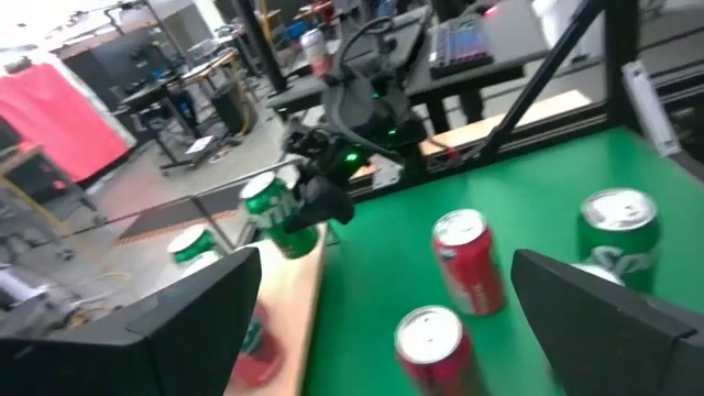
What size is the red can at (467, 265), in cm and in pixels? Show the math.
Real size ~ 12.7 cm
Endpoints: (456, 211), (477, 315)
Apparent size = sqrt((477 - 456)**2 + (315 - 211)**2) = 106 px
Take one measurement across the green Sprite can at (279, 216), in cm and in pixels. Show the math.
Real size ~ 12.9 cm
Endpoints: (253, 178), (305, 254)
Apparent size = sqrt((305 - 253)**2 + (254 - 178)**2) = 92 px
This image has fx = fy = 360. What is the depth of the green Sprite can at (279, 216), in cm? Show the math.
Distance = focal length * real size / apparent size = 360 * 12.9 / 92 = 50.5 cm
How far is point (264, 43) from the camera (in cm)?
103.9
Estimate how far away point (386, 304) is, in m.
0.50
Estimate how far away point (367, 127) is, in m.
0.39
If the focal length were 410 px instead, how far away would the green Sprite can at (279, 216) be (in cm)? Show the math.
Distance = focal length * real size / apparent size = 410 * 12.9 / 92 = 57.5 cm
